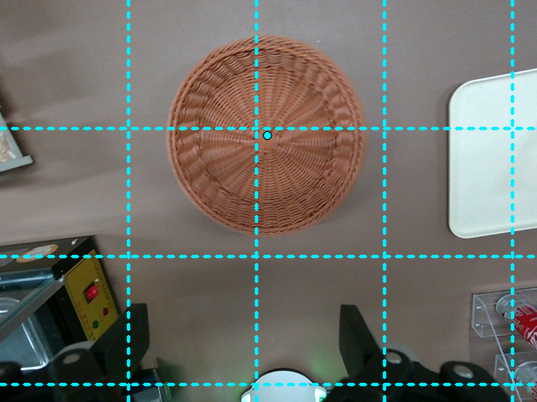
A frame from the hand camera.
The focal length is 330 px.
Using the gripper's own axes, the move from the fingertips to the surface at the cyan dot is one centimetre to the right, ten centimetres up and thirty-seven centimetres forward.
